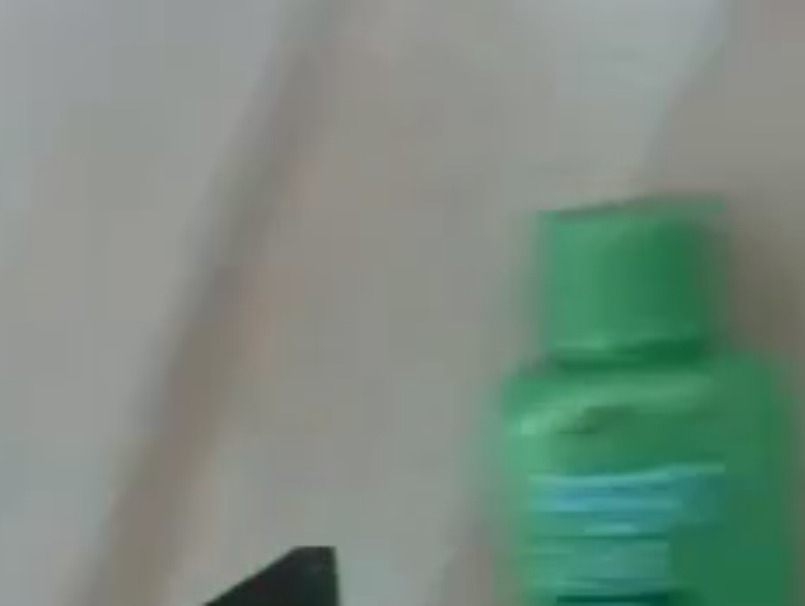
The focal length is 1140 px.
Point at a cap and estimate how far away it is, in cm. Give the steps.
Position in the image: (628, 257)
Edges: (540, 274), (715, 274)
Size in pixels = 715 - 540 = 175 px
True size ~ 2.1 cm
Depth = focal length * true size / size in pixels = 1140 * 2.1 / 175 = 13.7 cm
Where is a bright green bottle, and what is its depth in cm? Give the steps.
Position in the image: (652, 485)
Edges: (516, 584), (799, 573)
Size in pixels = sqrt((799 - 516)**2 + (584 - 573)**2) = 283 px
True size ~ 3.5 cm
Depth = focal length * true size / size in pixels = 1140 * 3.5 / 283 = 14.1 cm
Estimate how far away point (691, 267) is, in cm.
13.3
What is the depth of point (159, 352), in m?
0.15
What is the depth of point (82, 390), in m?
0.15
